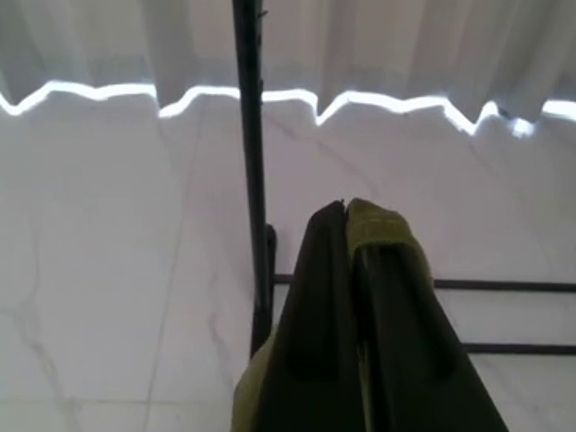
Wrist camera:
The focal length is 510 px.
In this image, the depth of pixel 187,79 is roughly 1356 mm.
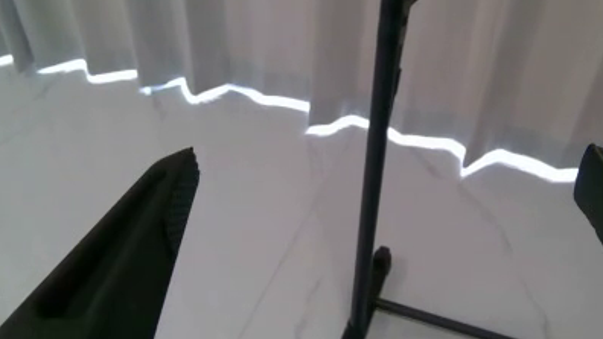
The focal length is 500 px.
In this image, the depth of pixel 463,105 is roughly 1239 mm.
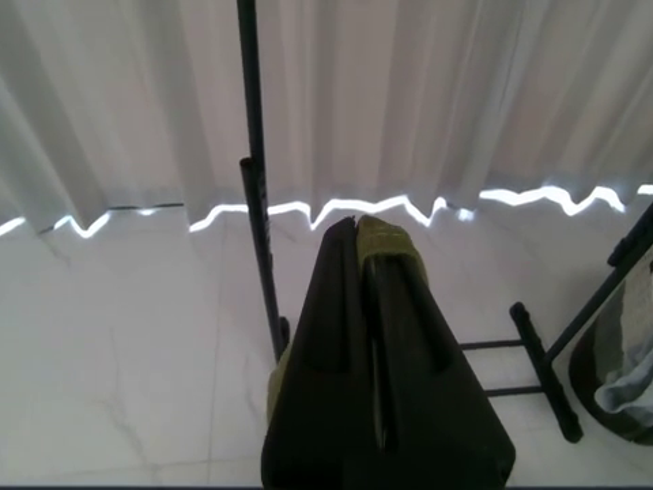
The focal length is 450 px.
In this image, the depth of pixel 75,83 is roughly 1216 mm.
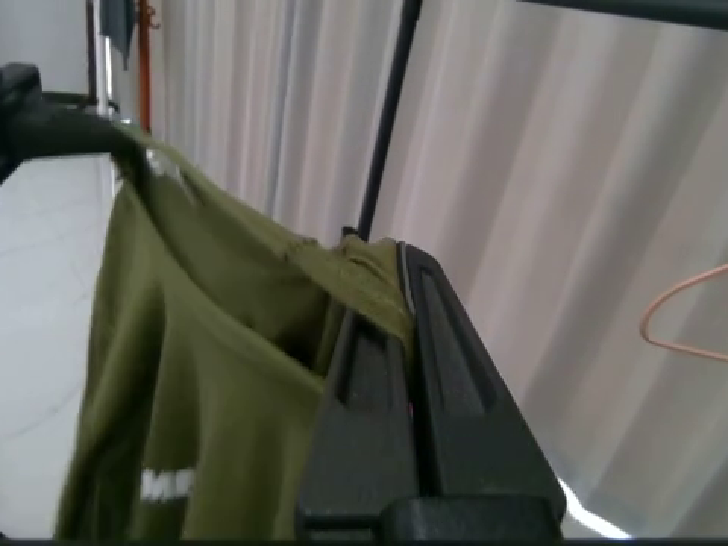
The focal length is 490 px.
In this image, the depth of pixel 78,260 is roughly 1933 mm.
